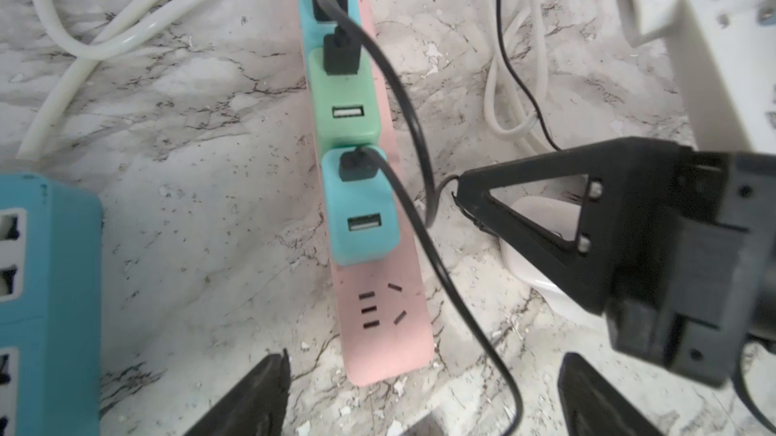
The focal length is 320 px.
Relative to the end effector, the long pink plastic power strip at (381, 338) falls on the left.
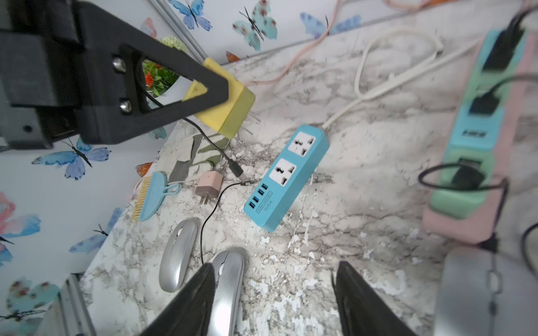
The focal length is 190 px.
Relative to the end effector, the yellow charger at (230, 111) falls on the left.
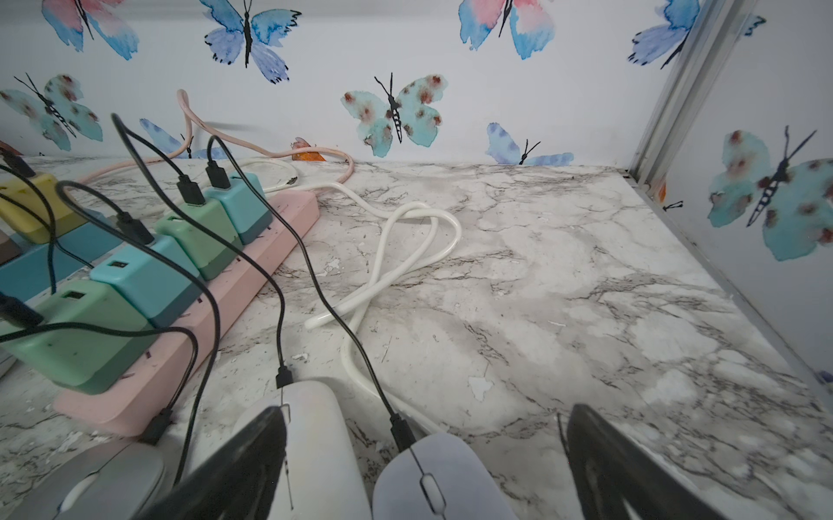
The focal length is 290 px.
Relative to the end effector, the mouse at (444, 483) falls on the right.
